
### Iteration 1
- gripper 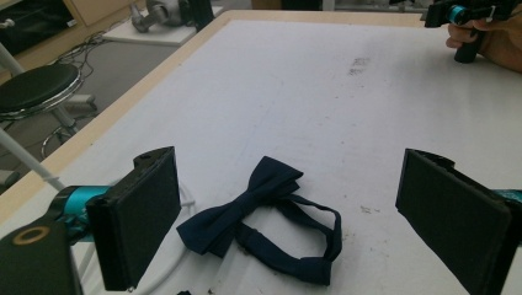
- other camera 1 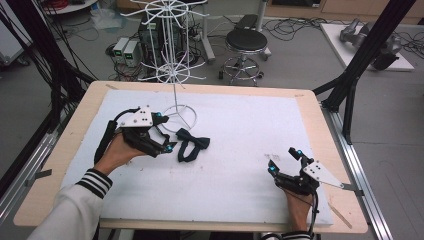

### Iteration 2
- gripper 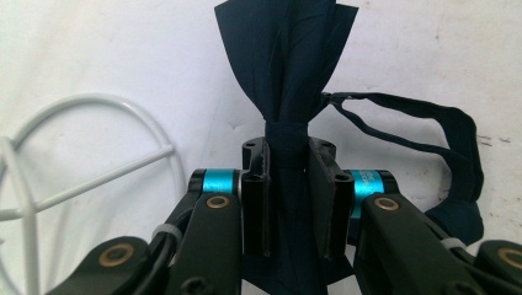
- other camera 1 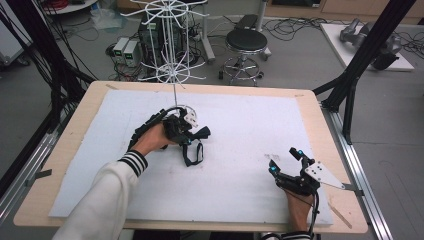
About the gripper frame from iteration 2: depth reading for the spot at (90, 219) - 0.161 meters
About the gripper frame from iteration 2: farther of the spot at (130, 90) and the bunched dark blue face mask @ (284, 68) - The spot at (130, 90)
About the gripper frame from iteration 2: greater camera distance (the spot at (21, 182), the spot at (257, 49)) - The spot at (21, 182)
